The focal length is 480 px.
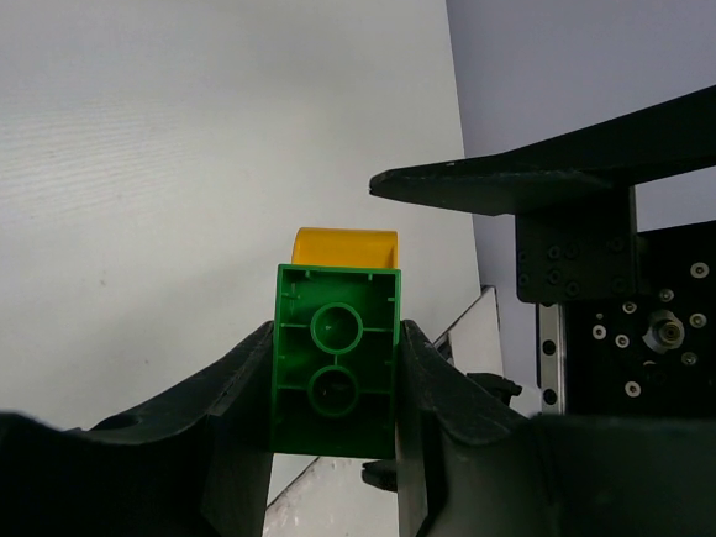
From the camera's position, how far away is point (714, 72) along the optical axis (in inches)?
23.61

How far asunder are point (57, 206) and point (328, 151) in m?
0.276

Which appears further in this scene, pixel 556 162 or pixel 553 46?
pixel 553 46

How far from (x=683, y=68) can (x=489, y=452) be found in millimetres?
749

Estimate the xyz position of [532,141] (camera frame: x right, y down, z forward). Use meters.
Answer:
(0.271, -0.197, 0.752)

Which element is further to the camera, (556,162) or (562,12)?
(562,12)

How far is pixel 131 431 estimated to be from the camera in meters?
0.064

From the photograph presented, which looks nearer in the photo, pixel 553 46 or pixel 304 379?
pixel 304 379

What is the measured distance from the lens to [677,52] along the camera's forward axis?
61.3cm

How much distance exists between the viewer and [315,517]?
51.3 cm

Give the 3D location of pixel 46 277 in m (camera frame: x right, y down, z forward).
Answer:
(-0.196, 0.005, 0.298)

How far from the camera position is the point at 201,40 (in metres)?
0.381

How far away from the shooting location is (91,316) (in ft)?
1.052

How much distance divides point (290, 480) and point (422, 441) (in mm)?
459

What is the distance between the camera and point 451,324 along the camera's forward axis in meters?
0.757

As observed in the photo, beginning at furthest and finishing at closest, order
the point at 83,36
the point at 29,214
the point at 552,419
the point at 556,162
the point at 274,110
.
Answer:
the point at 274,110, the point at 83,36, the point at 29,214, the point at 556,162, the point at 552,419

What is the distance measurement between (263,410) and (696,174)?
0.731 meters

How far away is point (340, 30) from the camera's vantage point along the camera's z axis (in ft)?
1.694

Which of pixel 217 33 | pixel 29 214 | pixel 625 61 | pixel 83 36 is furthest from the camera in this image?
pixel 625 61

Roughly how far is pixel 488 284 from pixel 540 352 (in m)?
0.707

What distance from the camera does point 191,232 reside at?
1.249 feet

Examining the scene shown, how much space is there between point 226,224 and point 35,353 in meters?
0.171

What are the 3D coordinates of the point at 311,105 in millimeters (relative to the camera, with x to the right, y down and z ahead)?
(-46, -164, 485)
